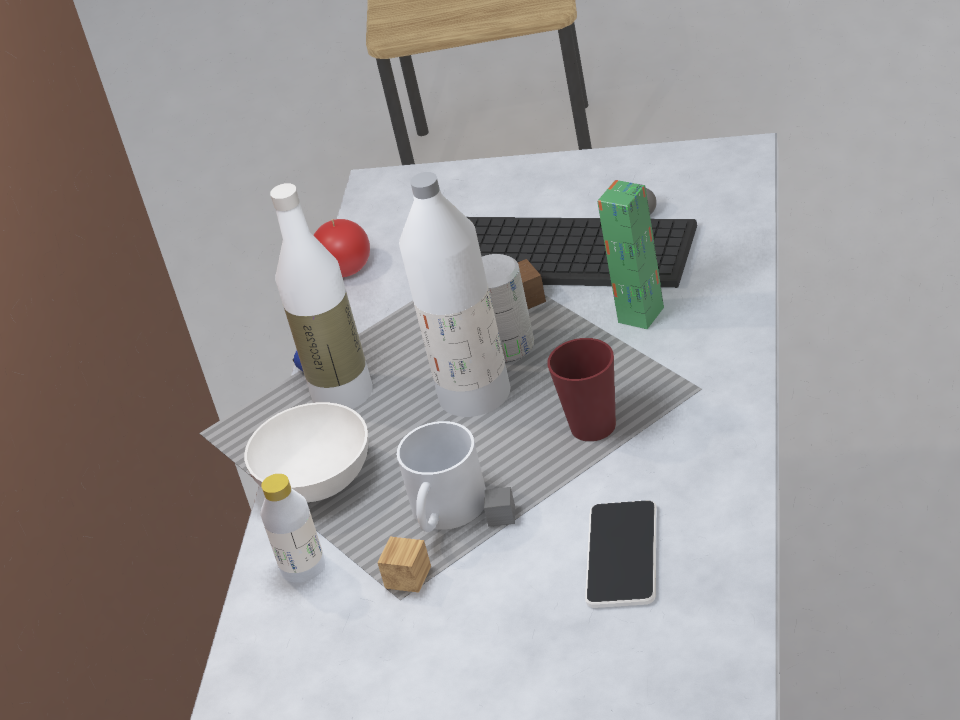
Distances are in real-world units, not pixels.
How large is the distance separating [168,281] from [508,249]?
0.66 m

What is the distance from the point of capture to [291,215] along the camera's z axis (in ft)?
7.23

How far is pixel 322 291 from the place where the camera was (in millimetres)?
2247

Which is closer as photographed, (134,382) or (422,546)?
(422,546)

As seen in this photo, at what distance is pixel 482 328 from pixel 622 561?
338 millimetres

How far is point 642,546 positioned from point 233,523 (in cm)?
123.8

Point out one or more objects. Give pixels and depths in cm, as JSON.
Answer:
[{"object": "block", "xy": [499, 506], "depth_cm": 213.3}]

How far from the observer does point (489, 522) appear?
7.048 ft

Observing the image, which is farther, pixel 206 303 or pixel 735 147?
pixel 206 303

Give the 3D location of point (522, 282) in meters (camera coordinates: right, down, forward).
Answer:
(0.053, -0.096, 2.420)

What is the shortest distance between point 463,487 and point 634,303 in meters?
0.37

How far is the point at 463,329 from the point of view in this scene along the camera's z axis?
2.22 metres

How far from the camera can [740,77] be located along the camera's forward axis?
4518mm

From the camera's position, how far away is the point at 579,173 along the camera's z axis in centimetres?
266.4

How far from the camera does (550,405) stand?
229.4cm

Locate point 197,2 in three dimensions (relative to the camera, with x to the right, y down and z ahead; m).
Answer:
(-0.772, -0.977, 5.313)

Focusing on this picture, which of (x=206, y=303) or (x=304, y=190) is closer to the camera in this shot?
(x=206, y=303)

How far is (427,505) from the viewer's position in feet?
7.03
